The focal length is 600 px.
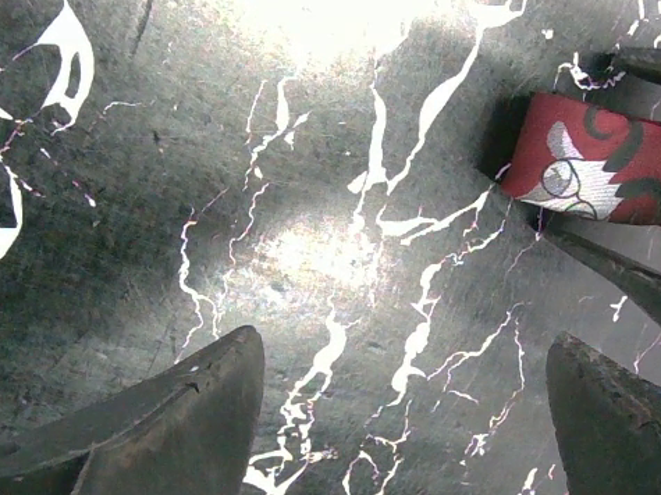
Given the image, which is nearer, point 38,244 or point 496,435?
point 38,244

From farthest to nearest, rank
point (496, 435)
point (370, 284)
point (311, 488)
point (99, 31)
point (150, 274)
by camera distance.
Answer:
point (496, 435) → point (311, 488) → point (370, 284) → point (150, 274) → point (99, 31)

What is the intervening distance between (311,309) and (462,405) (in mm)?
84

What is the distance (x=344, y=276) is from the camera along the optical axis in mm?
204

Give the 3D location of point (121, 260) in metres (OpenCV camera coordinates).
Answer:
(-0.058, 0.004, 0.179)

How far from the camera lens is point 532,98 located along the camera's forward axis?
189 millimetres

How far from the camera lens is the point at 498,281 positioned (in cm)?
22.6

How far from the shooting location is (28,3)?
0.503 ft

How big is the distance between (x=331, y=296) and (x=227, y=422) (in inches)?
3.41

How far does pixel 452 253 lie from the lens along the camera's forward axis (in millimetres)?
215

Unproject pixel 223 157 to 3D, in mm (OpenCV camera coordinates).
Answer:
(-30, -25, 179)

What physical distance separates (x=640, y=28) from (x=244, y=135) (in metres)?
0.149

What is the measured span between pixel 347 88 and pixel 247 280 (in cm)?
6.7

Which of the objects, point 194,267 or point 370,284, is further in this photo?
point 370,284

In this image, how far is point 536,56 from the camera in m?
0.200

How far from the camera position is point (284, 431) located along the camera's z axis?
217 millimetres

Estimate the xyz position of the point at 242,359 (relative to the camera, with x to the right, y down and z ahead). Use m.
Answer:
(-0.019, 0.025, 0.135)

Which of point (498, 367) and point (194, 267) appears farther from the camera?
point (498, 367)

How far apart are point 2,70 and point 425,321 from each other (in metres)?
0.148

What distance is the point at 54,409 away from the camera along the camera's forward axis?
188 mm

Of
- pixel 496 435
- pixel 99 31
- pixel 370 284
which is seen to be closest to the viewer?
pixel 99 31

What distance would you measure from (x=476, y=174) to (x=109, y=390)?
13.7 cm

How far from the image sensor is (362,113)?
0.187m
